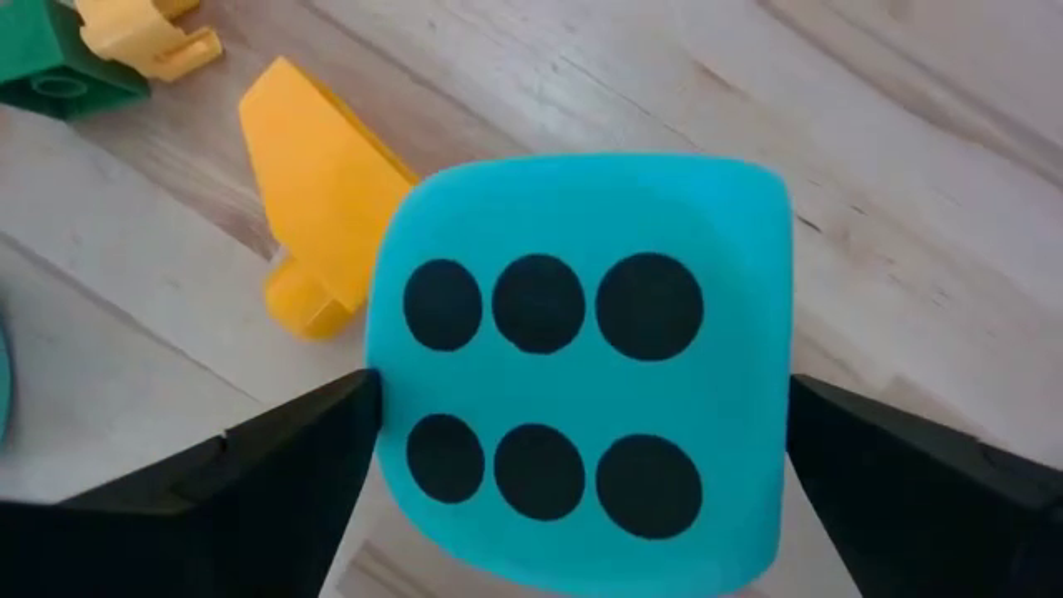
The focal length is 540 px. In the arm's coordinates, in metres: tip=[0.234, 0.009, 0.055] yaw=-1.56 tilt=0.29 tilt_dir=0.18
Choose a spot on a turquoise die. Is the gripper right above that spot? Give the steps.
Turquoise die: pixel (573, 372)
Going straight down, the gripper lands at: (583, 393)
Gap right in the image ~ -0.003 m
Gap up in the image ~ 0.007 m
Image right, in the arm's axes = (cos(yaw), sin(yaw)) = (cos(-1.56), sin(-1.56)) = (0.011, -1.000)
Image up, in the arm's axes = (-sin(yaw), cos(yaw)) = (1.000, 0.011)
Move = gap right * image right + gap up * image up = -0.003 * (0.011, -1.000) + 0.007 * (1.000, 0.011) = (0.007, 0.003) m
New position = tip + move = (0.234, 0.009) + (0.007, 0.003) = (0.241, 0.012) m
Distance to move = sqrt(0.007**2 + 0.003**2) = 0.008 m
Lined up (within 0.02 m)? 0.008 < 0.02, so yes
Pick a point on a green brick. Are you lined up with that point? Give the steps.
Green brick: pixel (57, 75)
Going straight down, the gripper lands at: (583, 393)
Gap right in the image ~ -0.150 m
Gap up in the image ~ 0.079 m
Image right, in the arm's axes = (cos(yaw), sin(yaw)) = (cos(-1.56), sin(-1.56)) = (0.011, -1.000)
Image up, in the arm's axes = (-sin(yaw), cos(yaw)) = (1.000, 0.011)
Move = gap right * image right + gap up * image up = -0.150 * (0.011, -1.000) + 0.079 * (1.000, 0.011) = (0.077, 0.151) m
New position = tip + move = (0.234, 0.009) + (0.077, 0.151) = (0.311, 0.160) m
Distance to move = sqrt(0.077**2 + 0.151**2) = 0.169 m
Lined up (within 0.02 m)? 0.169 >= 0.02, so no
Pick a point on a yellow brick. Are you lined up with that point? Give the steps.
Yellow brick: pixel (324, 183)
Going straight down, the gripper lands at: (583, 393)
Gap right in the image ~ -0.068 m
Gap up in the image ~ 0.047 m
Image right, in the arm's axes = (cos(yaw), sin(yaw)) = (cos(-1.56), sin(-1.56)) = (0.011, -1.000)
Image up, in the arm's axes = (-sin(yaw), cos(yaw)) = (1.000, 0.011)
Move = gap right * image right + gap up * image up = -0.068 * (0.011, -1.000) + 0.047 * (1.000, 0.011) = (0.046, 0.069) m
New position = tip + move = (0.234, 0.009) + (0.046, 0.069) = (0.280, 0.078) m
Distance to move = sqrt(0.046**2 + 0.069**2) = 0.083 m
Lined up (within 0.02 m)? 0.083 >= 0.02, so no
